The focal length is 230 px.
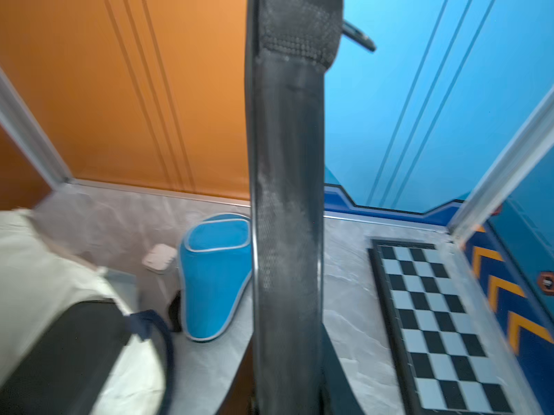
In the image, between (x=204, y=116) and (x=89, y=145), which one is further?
(x=89, y=145)

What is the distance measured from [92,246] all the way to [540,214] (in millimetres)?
1005

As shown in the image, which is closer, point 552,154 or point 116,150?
point 552,154

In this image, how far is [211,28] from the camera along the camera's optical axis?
0.451m

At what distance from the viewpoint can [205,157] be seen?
656 mm

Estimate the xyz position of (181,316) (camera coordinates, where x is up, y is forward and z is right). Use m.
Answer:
(-0.194, 0.458, -0.181)

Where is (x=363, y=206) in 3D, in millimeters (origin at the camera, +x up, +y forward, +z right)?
(2, 686, 261)

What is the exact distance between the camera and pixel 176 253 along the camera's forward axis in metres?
0.570

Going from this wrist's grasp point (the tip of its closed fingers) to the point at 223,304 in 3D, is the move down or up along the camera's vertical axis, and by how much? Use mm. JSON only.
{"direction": "down", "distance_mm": 127}

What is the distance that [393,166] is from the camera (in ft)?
1.903

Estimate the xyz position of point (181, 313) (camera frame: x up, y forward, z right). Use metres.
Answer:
(-0.190, 0.462, -0.183)

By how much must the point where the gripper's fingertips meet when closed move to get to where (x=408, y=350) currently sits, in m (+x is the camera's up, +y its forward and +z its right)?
(-0.188, 0.309, 0.229)

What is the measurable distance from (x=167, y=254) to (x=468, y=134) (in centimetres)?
74.2

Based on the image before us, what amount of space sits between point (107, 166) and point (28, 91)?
8.81 inches

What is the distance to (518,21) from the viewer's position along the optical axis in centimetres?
36.9

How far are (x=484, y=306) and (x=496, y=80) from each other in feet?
1.548

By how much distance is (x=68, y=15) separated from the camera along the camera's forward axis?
478 millimetres

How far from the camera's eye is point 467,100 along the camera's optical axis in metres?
0.457

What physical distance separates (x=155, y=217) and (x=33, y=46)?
424mm

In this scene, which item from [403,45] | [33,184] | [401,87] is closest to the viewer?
[403,45]

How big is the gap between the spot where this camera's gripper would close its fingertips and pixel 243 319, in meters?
0.421

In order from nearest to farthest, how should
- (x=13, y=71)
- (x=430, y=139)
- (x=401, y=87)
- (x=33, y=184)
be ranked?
(x=401, y=87) < (x=430, y=139) < (x=13, y=71) < (x=33, y=184)

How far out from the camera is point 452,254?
58.6 cm

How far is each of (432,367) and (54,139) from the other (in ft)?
3.437

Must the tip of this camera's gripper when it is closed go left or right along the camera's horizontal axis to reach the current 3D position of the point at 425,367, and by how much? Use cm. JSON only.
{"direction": "right", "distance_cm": 24.8}

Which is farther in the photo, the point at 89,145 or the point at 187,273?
the point at 89,145

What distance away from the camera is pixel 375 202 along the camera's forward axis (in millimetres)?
666
